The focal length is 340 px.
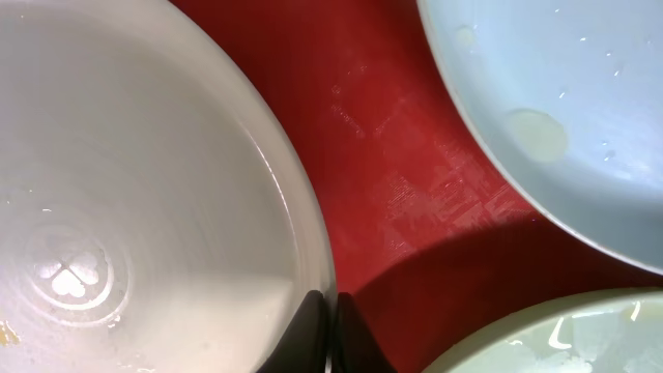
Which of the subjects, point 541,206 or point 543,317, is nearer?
point 541,206

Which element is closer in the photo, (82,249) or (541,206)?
(541,206)

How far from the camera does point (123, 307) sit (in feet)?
0.371

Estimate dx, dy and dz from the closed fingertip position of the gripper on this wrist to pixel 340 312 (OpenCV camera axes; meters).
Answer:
(0.003, -0.005, -0.016)

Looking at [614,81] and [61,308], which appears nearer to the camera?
[614,81]

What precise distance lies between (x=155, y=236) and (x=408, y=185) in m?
0.081

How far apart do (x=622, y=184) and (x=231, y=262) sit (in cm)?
11.6

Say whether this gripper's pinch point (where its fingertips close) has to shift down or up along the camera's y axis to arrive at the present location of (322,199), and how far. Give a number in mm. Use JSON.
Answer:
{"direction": "up", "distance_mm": 30}

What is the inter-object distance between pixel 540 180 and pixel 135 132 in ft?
0.377

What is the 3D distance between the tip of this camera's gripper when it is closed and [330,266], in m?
0.016

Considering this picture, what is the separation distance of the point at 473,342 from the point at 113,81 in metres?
0.136

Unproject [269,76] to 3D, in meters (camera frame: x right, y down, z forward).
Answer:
(-0.017, -0.032, 0.097)

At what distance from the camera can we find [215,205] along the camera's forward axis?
0.101 m

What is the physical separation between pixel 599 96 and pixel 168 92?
0.386ft

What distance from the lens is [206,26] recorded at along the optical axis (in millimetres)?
95

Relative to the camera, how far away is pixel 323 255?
10.4 centimetres

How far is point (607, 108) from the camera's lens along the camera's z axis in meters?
0.089

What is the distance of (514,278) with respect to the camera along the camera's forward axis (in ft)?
0.347

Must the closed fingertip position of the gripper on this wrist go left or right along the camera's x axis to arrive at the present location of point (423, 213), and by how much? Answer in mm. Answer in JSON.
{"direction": "right", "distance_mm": 29}

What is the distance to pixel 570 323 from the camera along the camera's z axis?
0.102 meters

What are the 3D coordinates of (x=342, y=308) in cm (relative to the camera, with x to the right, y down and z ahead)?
(0.3, 2.9, 8.0)

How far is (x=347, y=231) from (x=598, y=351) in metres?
0.087

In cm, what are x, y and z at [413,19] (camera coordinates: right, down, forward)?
(2.3, -4.5, 9.0)

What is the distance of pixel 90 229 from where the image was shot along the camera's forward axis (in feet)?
0.354

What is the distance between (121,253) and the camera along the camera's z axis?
110 millimetres
